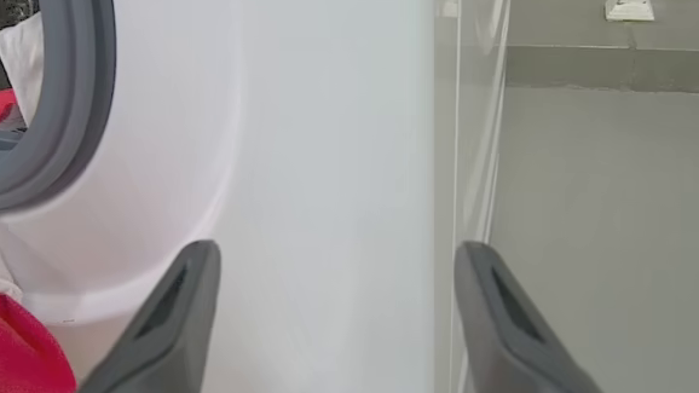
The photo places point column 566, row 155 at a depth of 0.872 m.
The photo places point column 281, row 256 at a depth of 0.268 m.
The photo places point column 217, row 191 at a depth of 0.259 m.
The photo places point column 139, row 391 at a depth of 0.074 m.
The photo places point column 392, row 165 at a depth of 0.221 m.
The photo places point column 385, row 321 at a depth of 0.276 m.
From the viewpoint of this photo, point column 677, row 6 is 1.084 m away.
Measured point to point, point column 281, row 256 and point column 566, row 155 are 0.700 m apart.
